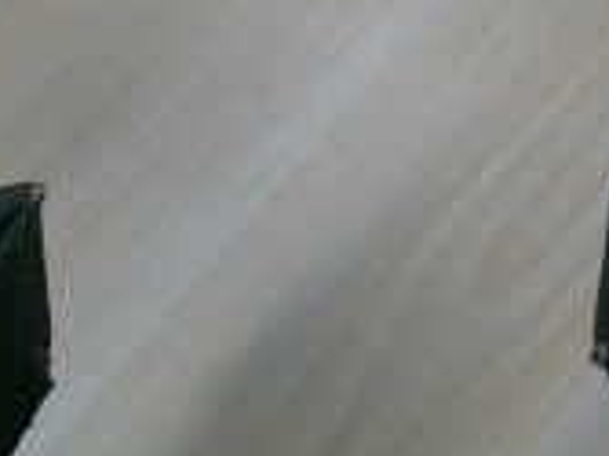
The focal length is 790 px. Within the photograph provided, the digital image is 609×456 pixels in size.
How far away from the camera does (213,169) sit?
16.3 cm

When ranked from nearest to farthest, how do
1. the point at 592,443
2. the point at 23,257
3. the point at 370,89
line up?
1. the point at 23,257
2. the point at 592,443
3. the point at 370,89

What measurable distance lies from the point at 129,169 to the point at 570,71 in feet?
0.313

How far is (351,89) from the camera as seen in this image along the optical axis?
168 mm

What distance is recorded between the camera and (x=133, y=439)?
0.147 m

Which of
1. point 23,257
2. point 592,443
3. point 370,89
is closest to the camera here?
point 23,257

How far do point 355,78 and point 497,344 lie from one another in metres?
0.062

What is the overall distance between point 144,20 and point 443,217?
0.079 meters

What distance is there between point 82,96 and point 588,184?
10.7 centimetres

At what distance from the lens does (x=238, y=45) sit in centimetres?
17.2

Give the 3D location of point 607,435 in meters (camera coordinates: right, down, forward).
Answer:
(0.054, 0.037, 0.147)

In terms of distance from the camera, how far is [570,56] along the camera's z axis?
170 mm

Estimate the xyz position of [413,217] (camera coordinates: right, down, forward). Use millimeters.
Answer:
(21, -2, 159)

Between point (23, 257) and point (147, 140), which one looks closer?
point (23, 257)

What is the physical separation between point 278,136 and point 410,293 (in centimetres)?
4.2

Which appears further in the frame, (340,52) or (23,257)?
(340,52)

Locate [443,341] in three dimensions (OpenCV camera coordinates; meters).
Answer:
(0.026, 0.021, 0.152)

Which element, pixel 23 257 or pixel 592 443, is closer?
pixel 23 257

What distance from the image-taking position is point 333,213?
6.30 inches

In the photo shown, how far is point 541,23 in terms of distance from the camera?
172 mm

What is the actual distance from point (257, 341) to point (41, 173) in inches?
2.27

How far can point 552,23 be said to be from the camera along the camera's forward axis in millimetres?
172

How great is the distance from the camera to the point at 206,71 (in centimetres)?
17.0
